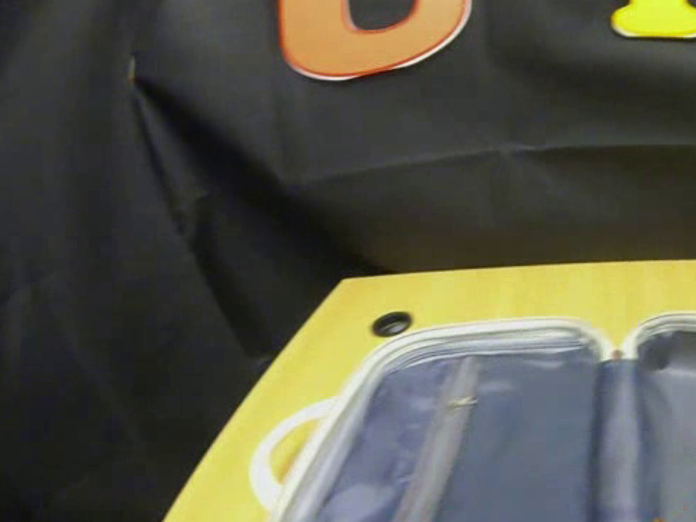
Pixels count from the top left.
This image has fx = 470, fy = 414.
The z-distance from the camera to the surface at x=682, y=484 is 20.0 centimeters.
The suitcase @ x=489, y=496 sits 22.8 centimeters from the camera.
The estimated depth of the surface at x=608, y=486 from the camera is 18.1 centimeters.
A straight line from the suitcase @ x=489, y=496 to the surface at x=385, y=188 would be 47.2 centimeters long.
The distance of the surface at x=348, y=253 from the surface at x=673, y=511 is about 57.0 centimeters.
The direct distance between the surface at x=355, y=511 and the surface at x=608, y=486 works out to 16.1 centimeters.
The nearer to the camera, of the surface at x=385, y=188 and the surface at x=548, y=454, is the surface at x=548, y=454.
